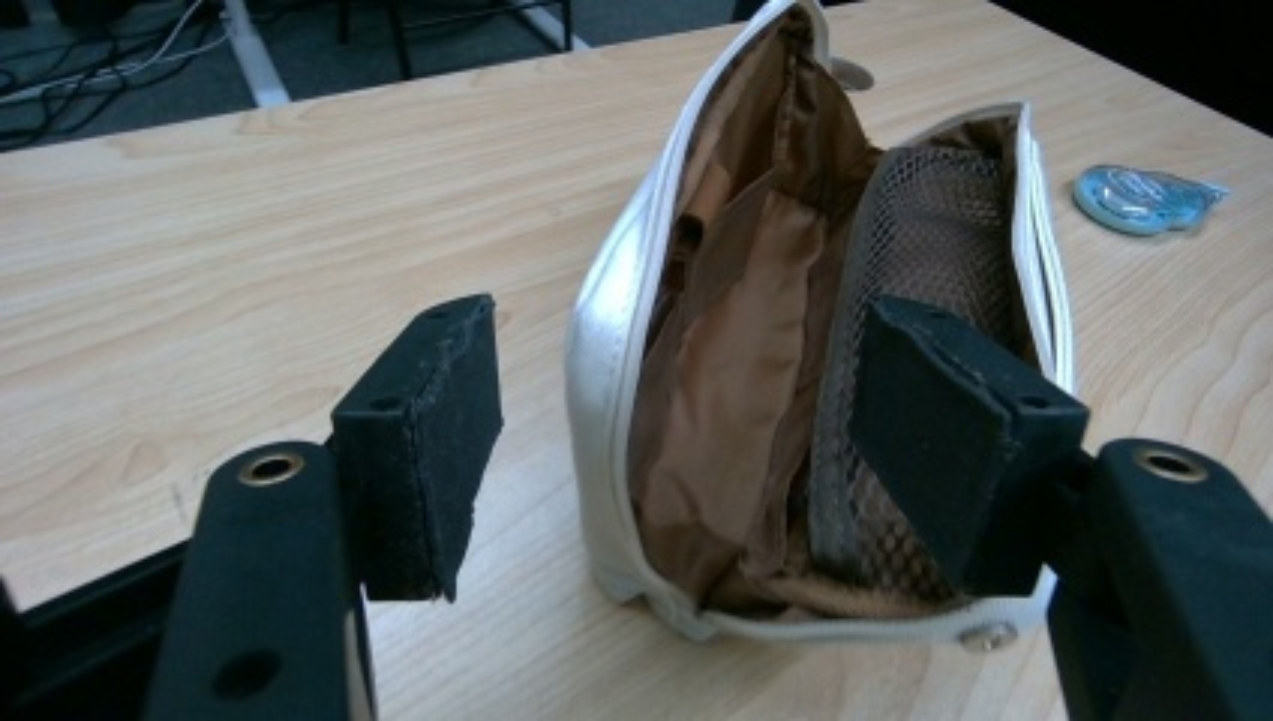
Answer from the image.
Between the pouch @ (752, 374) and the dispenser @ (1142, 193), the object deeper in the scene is the dispenser.
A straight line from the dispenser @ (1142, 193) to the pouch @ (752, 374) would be 27.3 cm long.
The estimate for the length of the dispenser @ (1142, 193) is 7.9 cm.
